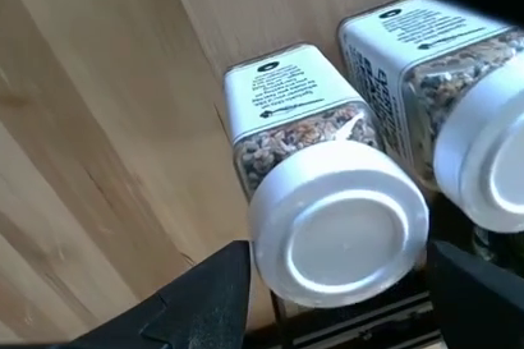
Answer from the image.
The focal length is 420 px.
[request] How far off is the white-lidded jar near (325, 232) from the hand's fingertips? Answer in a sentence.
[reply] The white-lidded jar near (325, 232) is located 0.010 m from the end effector's fingertips.
